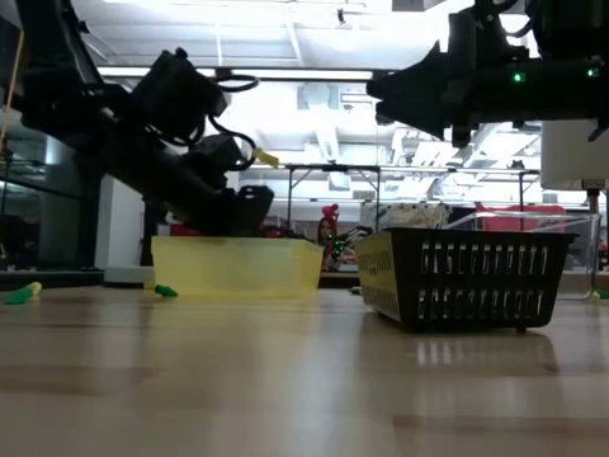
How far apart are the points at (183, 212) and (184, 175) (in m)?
0.04
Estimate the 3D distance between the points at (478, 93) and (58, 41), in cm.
39.7
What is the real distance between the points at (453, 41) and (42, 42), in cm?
38.0
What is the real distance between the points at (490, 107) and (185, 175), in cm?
30.9
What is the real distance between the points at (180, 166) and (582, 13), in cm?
40.1
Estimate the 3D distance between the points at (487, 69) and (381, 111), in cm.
11.6
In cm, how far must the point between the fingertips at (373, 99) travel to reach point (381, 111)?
2.1
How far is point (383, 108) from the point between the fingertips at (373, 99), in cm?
2.1
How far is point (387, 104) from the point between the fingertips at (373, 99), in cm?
2.3
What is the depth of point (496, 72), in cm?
36.6
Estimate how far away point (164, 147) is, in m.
0.41
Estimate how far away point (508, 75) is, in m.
0.36
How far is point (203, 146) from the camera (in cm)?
48.7
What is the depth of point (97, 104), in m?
0.38
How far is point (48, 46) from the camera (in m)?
0.39
